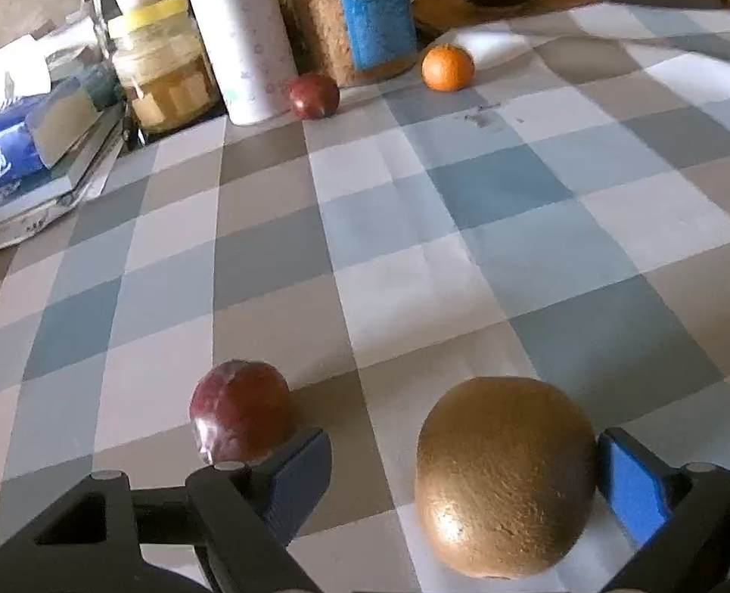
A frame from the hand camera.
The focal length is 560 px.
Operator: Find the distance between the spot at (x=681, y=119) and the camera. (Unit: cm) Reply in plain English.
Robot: The spot at (x=681, y=119) lies at roughly 30.7 centimetres from the camera.
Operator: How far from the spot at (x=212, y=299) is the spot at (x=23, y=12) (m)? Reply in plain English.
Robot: Straight-line distance, the spot at (x=23, y=12) to the spot at (x=212, y=299): 1.536 metres.
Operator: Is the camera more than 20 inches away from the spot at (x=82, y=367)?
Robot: no
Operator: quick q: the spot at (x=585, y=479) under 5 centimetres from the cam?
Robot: no
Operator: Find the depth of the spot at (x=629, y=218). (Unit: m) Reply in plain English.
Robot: The distance from the camera to the spot at (x=629, y=218) is 0.250 metres.
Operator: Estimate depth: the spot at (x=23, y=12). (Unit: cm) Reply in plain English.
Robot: The range from the camera to the spot at (x=23, y=12) is 122.7 centimetres.
